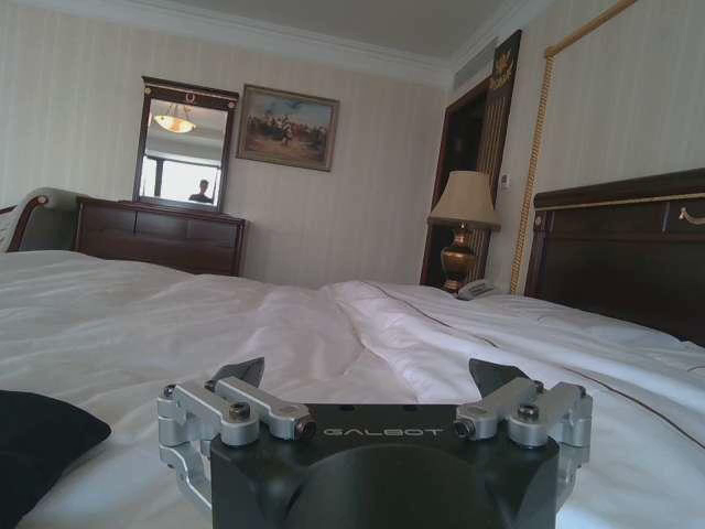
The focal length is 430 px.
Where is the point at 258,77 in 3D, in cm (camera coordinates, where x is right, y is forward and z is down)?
(-74.2, 354.6, -157.6)

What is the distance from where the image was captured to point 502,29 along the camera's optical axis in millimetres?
2890

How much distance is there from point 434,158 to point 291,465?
12.950 feet

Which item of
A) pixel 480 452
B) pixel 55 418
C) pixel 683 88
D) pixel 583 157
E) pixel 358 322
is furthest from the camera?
pixel 583 157

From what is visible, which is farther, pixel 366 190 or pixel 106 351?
pixel 366 190

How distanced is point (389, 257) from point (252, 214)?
4.072 ft

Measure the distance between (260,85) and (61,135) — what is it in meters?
1.609

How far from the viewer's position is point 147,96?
3.361 metres

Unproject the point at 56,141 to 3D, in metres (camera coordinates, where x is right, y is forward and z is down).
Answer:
(-2.284, 3.345, -0.994)

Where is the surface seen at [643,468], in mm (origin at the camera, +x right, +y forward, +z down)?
(256, 370, 174)

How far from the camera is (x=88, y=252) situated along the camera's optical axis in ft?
9.871

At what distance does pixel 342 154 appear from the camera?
3711mm

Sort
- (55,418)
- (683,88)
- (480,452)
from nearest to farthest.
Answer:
(480,452)
(55,418)
(683,88)

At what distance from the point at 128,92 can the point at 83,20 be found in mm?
604

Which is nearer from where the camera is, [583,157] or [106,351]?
[106,351]

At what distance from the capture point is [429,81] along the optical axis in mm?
3777

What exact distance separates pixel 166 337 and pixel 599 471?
2.086 ft

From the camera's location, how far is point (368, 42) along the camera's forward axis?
3575 millimetres

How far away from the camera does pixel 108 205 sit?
3.004 metres

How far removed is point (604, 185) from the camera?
66.15 inches

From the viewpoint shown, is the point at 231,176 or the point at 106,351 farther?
the point at 231,176

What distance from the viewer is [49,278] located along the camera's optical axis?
1.100m

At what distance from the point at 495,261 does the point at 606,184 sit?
3.177 feet
